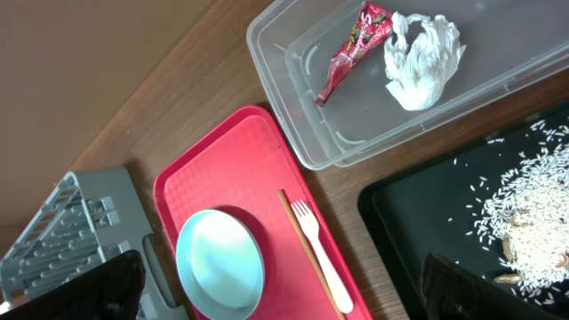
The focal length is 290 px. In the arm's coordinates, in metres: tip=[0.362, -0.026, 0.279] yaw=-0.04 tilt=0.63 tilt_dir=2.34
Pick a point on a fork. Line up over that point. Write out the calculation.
Fork: pixel (303, 212)
Spot straight below the gripper: (394, 187)
Offset right in the image: about -0.119 m
Offset up in the image: about -0.042 m
Image right, in the arm's axes = (cos(yaw), sin(yaw)) = (cos(-0.04), sin(-0.04)) = (0.999, -0.040)
Image up, in the arm's axes = (-sin(yaw), cos(yaw)) = (0.040, 0.999)
Move = offset right * image right + offset up * image up = -0.119 * (0.999, -0.040) + (-0.042) * (0.040, 0.999) = (-0.121, -0.037) m
New position = tip + move = (0.362, -0.026) + (-0.121, -0.037) = (0.241, -0.063) m
Distance to move = sqrt((-0.121)^2 + (-0.037)^2) = 0.127 m
Lined up to begin with (within 0.02 m)? 0.127 >= 0.02, so no
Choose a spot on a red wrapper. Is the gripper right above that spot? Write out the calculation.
Red wrapper: pixel (370, 32)
Spot straight below the gripper: (394, 187)
Offset right in the image: about -0.025 m
Offset up in the image: about 0.186 m
Image right, in the arm's axes = (cos(yaw), sin(yaw)) = (cos(-0.04), sin(-0.04)) = (0.999, -0.040)
Image up, in the arm's axes = (-sin(yaw), cos(yaw)) = (0.040, 0.999)
Move = offset right * image right + offset up * image up = -0.025 * (0.999, -0.040) + 0.186 * (0.040, 0.999) = (-0.018, 0.187) m
New position = tip + move = (0.362, -0.026) + (-0.018, 0.187) = (0.344, 0.161) m
Distance to move = sqrt((-0.018)^2 + 0.187^2) = 0.188 m
Lined up (within 0.02 m)? 0.188 >= 0.02, so no
